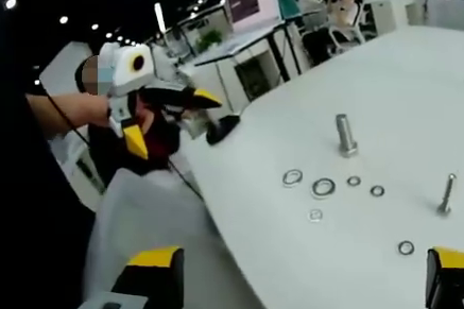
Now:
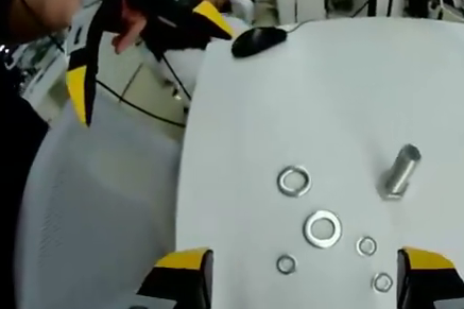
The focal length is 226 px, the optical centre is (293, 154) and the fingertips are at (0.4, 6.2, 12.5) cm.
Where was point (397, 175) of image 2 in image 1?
[344, 139]
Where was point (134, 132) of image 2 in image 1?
[165, 201]
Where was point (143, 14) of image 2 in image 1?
[152, 108]
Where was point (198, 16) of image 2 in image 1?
[198, 97]
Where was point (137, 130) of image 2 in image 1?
[167, 199]
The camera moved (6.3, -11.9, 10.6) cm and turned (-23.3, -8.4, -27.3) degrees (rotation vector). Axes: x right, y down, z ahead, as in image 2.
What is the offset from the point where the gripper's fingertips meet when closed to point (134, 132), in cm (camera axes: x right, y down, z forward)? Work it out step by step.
In image 1: (165, 201)
Lens distortion: too large to triangulate
Estimated depth: about 21.9 cm
Right of the camera: about -18.8 cm
Down from the camera: about -2.6 cm
Offset = (right, down, depth) - fingertips = (-18.8, -2.6, 21.9) - (0.4, 6.2, 12.5) = (-19.2, -8.8, 9.4) cm
Between the fingers? no
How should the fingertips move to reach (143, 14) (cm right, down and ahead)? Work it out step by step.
In image 1: (152, 108)
Lens distortion: too large to triangulate
Estimated depth: about 16.2 cm
Right of the camera: about -15.5 cm
Down from the camera: about -14.5 cm
Offset = (right, down, depth) - fingertips = (-15.5, -14.5, 16.2) - (0.4, 6.2, 12.5) = (-15.9, -20.7, 3.7) cm
Between the fingers? no
